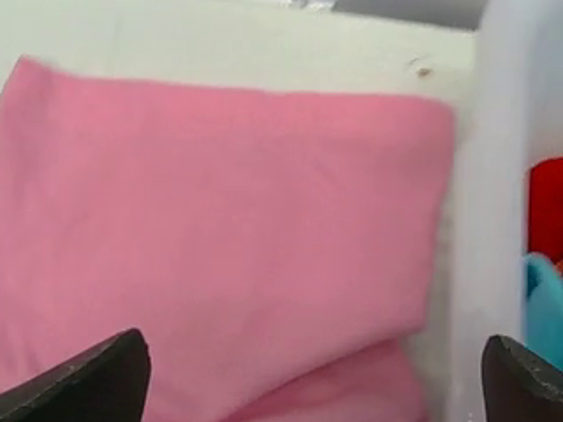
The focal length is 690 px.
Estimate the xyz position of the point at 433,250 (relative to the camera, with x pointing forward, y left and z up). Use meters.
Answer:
(0.267, -0.060, -0.016)

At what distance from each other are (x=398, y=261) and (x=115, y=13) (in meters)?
0.16

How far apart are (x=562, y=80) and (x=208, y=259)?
5.67 inches

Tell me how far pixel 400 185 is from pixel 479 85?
9.8cm

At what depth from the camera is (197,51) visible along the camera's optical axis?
300 millimetres

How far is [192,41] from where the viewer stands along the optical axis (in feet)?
0.99

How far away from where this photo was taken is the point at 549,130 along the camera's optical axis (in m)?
0.23

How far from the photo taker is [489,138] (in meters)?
0.17

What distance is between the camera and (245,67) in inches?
11.67

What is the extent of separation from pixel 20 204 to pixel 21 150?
2.3 centimetres

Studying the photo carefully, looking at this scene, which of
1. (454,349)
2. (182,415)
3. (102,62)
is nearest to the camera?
(454,349)

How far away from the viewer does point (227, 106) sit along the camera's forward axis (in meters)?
0.29

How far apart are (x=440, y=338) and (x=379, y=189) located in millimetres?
64

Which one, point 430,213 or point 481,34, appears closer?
point 481,34

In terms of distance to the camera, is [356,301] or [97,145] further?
[97,145]

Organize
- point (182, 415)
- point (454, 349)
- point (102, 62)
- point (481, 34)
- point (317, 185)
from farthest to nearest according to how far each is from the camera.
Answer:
point (102, 62) > point (317, 185) > point (182, 415) > point (481, 34) > point (454, 349)

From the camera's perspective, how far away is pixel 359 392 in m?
0.25

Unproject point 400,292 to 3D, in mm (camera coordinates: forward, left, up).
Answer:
(263, -46, -32)

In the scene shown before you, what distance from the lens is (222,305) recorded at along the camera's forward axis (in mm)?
268

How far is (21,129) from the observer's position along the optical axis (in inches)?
11.59

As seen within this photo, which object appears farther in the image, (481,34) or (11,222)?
(11,222)

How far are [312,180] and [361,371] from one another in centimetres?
7.8

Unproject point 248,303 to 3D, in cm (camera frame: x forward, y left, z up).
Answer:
(26.7, 1.2, -3.6)
